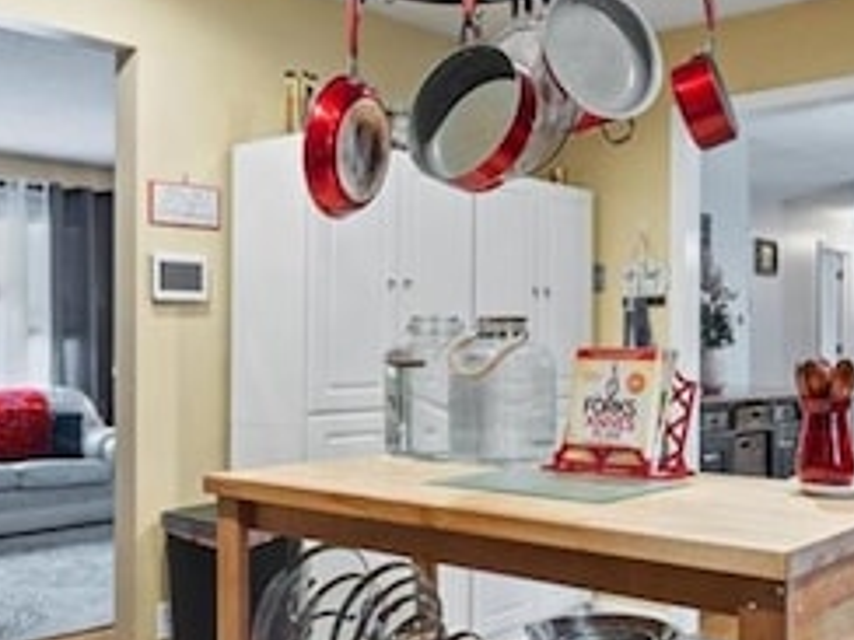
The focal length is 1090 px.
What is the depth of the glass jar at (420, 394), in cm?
244.7
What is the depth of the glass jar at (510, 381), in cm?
221.3
